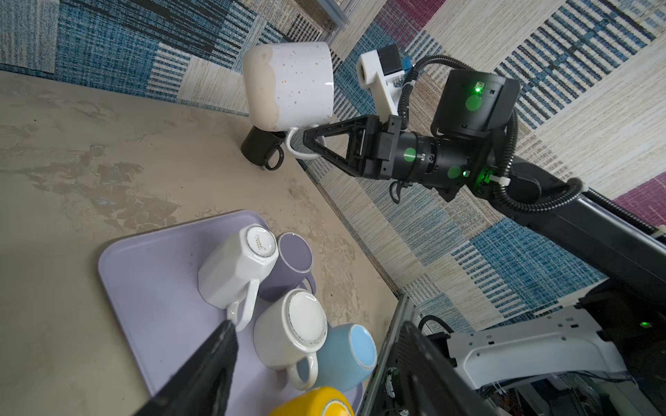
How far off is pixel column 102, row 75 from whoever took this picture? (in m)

0.452

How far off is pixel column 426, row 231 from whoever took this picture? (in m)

0.684

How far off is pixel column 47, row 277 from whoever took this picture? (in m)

0.247

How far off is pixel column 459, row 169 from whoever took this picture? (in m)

0.278

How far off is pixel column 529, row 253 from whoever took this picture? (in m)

0.572

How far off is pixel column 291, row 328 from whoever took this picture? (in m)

0.306

